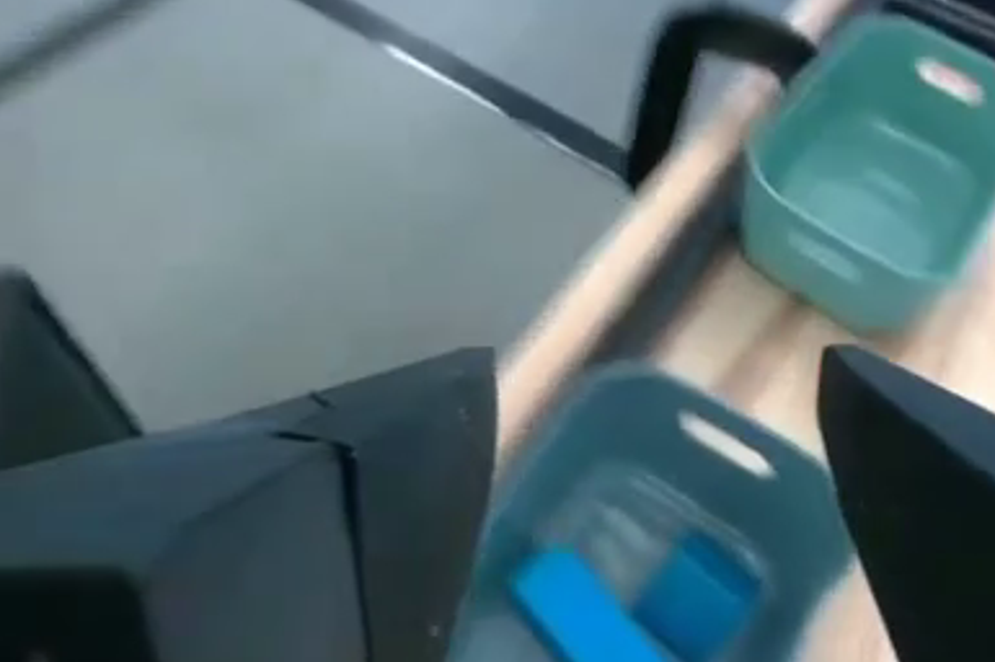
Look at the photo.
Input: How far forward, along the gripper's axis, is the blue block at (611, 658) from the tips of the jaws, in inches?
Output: About 4.4 in.
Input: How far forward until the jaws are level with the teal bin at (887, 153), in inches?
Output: About 13.2 in.
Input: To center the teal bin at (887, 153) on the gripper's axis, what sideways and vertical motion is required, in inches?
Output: Right by 5.9 in and down by 2.0 in.
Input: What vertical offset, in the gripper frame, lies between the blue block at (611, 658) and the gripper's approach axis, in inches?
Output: Down by 6.5 in.
